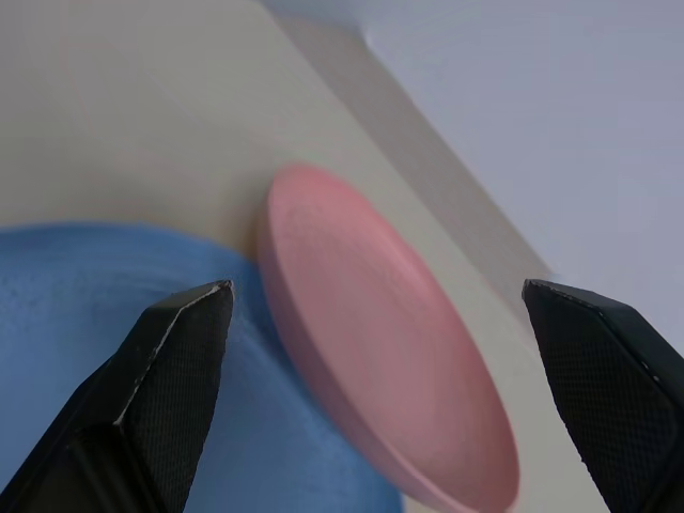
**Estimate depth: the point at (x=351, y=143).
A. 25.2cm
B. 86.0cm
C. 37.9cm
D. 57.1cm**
C

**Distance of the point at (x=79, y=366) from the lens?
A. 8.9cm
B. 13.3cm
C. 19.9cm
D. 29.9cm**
B

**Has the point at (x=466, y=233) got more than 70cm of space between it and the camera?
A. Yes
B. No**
B

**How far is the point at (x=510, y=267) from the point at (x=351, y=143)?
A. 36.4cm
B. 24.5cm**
B

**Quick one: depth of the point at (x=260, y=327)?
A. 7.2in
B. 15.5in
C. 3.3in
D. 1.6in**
A

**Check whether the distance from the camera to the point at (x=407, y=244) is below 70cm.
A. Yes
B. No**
A

